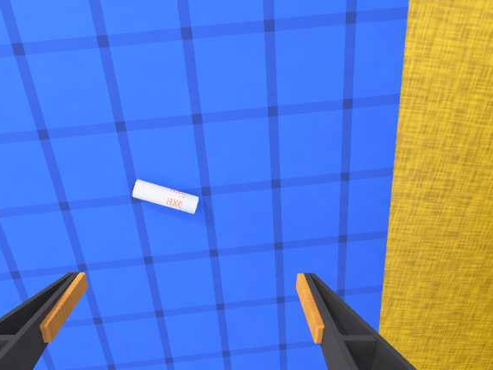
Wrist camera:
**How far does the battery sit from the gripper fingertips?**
15.7 centimeters

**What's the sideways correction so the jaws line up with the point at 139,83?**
left 5.1 centimeters

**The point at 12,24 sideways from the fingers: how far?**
left 13.2 centimeters

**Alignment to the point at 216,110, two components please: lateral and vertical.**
right 0.4 centimeters, up 3.6 centimeters

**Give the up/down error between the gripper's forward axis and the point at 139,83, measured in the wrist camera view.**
up 5.5 centimeters

